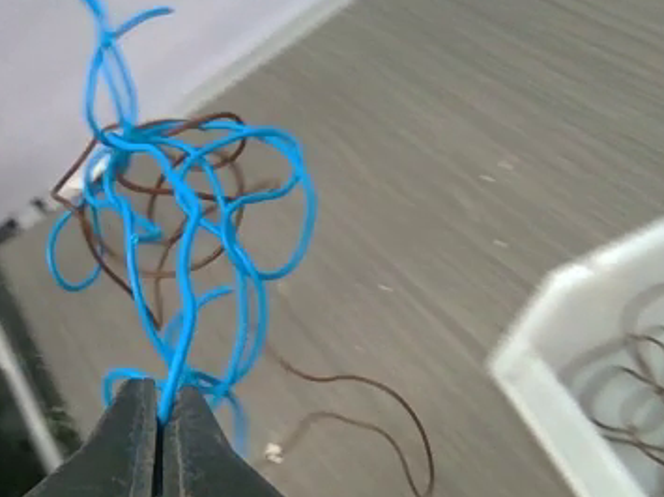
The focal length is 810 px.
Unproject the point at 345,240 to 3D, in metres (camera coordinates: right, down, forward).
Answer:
(0.007, -0.005, 0.556)

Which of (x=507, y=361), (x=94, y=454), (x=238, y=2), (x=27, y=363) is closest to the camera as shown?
(x=94, y=454)

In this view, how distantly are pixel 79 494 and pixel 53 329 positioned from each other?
0.524 m

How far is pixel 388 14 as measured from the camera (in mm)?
699

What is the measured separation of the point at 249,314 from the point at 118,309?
0.107 metres

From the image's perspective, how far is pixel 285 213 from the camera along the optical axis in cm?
58.7

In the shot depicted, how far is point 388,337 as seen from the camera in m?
0.500

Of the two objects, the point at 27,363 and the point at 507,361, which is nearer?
the point at 507,361

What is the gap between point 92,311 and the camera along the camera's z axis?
579mm

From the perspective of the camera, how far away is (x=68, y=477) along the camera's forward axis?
91 mm

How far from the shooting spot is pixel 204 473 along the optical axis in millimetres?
95

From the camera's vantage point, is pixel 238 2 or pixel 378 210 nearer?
pixel 378 210

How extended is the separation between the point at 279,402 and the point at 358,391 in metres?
0.048

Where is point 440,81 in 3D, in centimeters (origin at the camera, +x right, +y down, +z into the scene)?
(7.6, -12.2, 63.1)

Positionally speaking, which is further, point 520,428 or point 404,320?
point 404,320

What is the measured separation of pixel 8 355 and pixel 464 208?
1.107 ft

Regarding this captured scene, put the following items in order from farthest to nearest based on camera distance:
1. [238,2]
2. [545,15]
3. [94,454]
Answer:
1. [238,2]
2. [545,15]
3. [94,454]

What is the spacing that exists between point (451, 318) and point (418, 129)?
0.545 feet

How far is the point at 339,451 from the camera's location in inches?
18.07

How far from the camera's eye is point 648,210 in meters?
0.510

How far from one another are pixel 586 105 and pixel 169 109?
0.338 metres

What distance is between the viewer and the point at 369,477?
17.53 inches

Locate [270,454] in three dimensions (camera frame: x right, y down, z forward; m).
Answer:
(-0.036, 0.121, 0.469)
